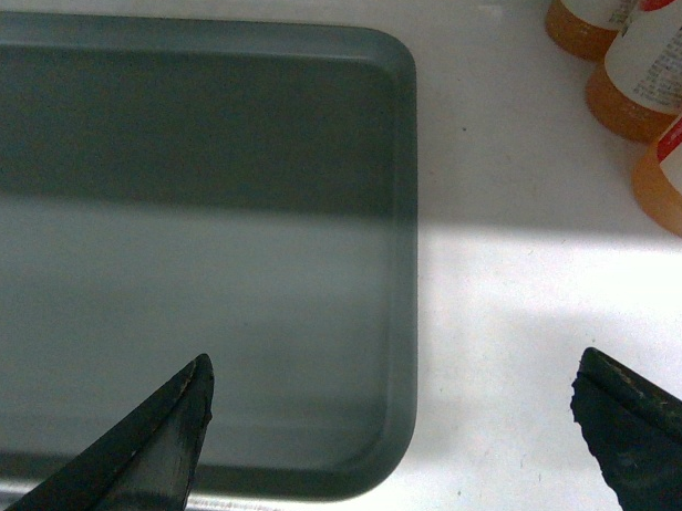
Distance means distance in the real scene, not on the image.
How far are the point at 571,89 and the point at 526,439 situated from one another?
202 millimetres

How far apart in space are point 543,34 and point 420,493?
27.5 cm

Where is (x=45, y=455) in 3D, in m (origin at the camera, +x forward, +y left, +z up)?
(0.171, 0.114, -0.078)

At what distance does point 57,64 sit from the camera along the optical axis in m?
0.28

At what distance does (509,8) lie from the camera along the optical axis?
0.949ft

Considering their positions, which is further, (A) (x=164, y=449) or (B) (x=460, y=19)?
(B) (x=460, y=19)

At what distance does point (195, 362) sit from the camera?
93mm

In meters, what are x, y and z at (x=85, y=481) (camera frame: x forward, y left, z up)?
(0.064, 0.037, -0.033)

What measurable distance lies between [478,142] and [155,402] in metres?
0.21

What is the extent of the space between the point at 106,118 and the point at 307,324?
0.566 ft

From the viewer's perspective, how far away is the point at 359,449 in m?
0.17

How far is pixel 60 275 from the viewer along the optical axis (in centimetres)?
20.6

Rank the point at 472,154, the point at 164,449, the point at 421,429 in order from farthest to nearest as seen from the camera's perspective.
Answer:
the point at 472,154 → the point at 421,429 → the point at 164,449

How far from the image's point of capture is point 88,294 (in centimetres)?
20.1

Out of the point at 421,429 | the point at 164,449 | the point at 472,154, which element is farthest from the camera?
the point at 472,154

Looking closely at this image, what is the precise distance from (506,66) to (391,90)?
77 mm

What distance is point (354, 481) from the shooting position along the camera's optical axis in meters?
0.16

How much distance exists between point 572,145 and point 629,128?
0.03 m

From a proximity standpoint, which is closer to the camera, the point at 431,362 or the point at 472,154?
the point at 431,362

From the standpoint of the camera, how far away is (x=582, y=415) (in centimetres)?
9.4

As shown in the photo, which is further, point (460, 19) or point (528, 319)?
point (460, 19)

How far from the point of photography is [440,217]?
0.720 feet

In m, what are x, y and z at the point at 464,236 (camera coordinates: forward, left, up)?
(0.214, -0.060, 0.009)
